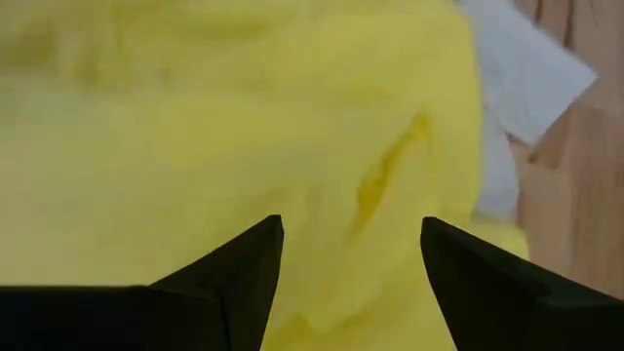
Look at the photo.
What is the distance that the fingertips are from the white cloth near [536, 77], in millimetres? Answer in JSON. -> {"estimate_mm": 285}
